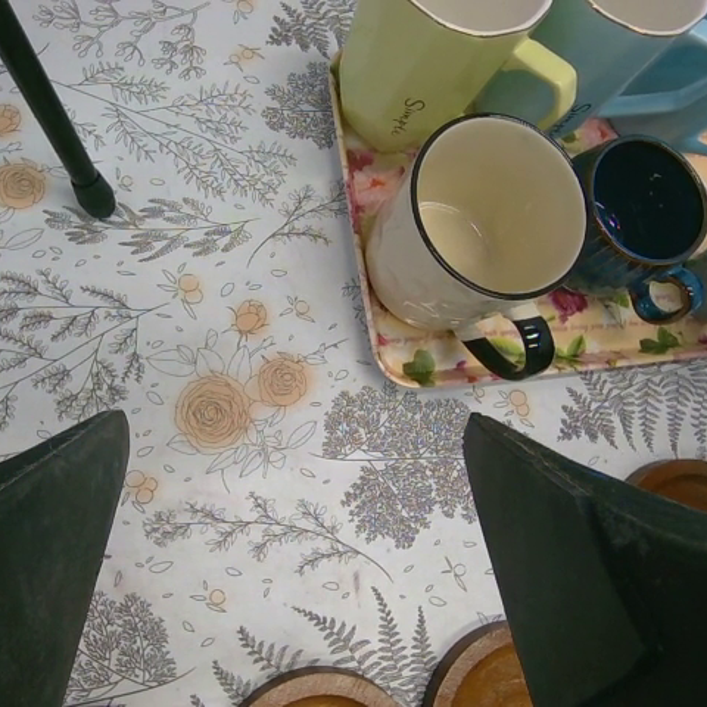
> Would the right arm have the shorter reach to the floral tray near (597, 332), if arms stood at the photo's left and right edges?
yes
> From the camera's view, which way would the yellow-green cup near (420, 58) have to be slid to move it away from the gripper, left or right?
right
> Placing a thin print of this photo face up on a lightbox and looking down, which side would the coaster near (698, 485) appear on: left or right?
right
> If a robot that mixes up left and right were told to grab the one on the left in this view, which of the dark blue cup near (645, 195) or the yellow-green cup near (420, 58) would it grab?
the dark blue cup
